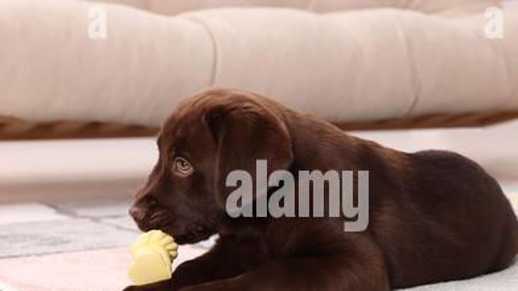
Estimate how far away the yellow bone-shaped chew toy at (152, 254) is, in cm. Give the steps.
Edge pixels: (152, 230), (152, 283)
True size ~ 5.1 cm
Apparent size = 283 - 230 = 53 px
Focal length ~ 1560 px
Depth = focal length * true size / apparent size = 1560 * 5.1 / 53 = 150.1 cm
